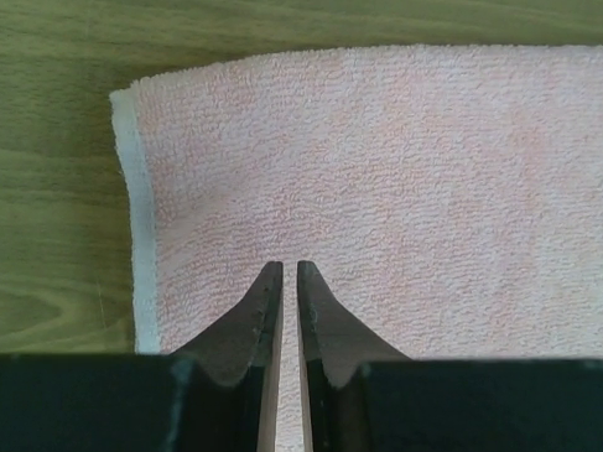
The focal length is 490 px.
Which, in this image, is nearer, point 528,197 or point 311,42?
point 311,42

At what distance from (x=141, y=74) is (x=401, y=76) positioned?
9.5cm

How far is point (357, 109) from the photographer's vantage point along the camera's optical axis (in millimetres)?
176

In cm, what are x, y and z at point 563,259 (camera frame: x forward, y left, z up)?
(21.3, -11.5, -1.4)

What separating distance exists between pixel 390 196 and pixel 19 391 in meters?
0.166

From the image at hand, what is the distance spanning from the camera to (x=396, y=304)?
0.640 feet

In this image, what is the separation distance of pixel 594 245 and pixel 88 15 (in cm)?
22.7

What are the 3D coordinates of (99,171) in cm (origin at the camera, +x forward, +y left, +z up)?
(16.7, 7.2, 2.0)

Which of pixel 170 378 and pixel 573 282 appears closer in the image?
pixel 170 378

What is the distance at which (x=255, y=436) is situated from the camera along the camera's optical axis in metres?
0.058

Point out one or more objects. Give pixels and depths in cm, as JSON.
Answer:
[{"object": "woven hem", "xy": [141, 275], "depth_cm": 16.8}]

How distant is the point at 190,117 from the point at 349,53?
63 millimetres

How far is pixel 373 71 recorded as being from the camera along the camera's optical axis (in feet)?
0.576

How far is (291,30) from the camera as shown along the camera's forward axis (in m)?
0.176

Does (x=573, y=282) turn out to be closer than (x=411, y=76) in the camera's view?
No

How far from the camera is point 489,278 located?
8.02 inches

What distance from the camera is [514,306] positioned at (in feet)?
0.682

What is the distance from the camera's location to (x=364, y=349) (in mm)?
81
